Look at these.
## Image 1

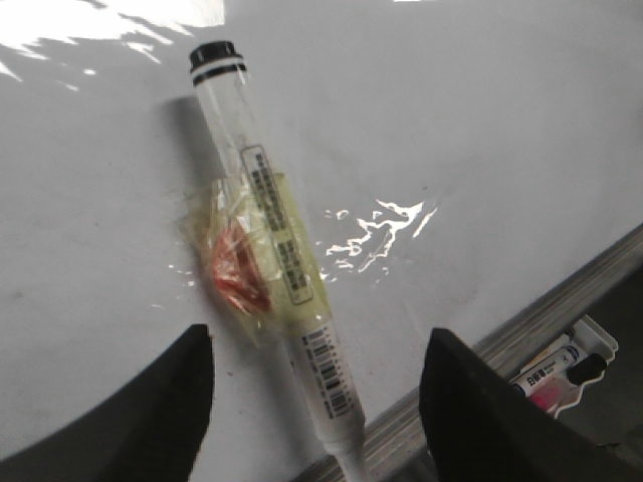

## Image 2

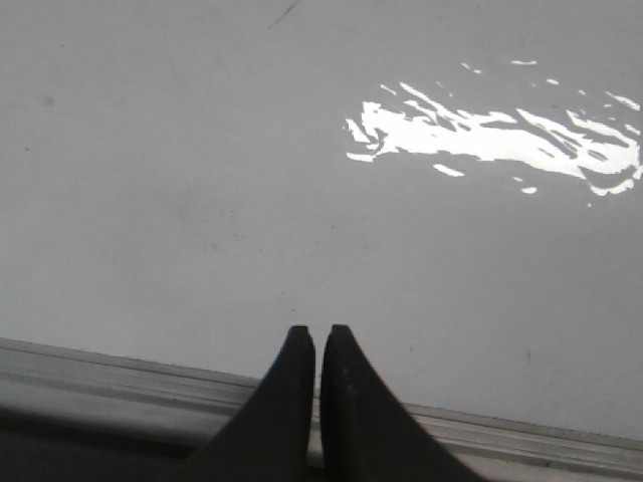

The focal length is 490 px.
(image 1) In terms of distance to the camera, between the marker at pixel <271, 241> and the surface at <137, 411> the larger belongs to the marker at pixel <271, 241>.
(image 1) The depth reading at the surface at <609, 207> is eleven inches.
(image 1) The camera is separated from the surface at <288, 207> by five inches.
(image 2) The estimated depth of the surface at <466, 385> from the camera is six inches.
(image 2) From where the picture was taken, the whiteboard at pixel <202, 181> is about six inches away.
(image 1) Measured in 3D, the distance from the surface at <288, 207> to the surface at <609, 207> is nine inches.
